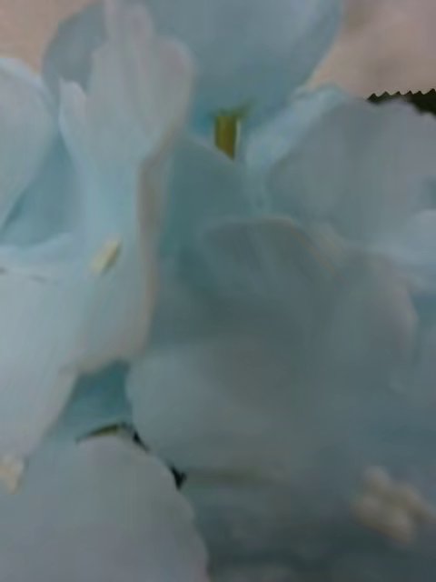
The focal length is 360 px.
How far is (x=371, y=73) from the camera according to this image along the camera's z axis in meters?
0.129

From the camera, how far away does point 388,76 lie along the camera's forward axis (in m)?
0.130

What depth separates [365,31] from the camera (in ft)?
0.416

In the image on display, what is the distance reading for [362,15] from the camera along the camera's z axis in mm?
126

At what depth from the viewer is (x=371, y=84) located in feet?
0.424

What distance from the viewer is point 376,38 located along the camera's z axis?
0.419 feet

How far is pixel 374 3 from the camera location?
12.6cm

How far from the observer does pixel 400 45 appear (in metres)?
0.129

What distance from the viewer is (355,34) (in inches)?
4.98
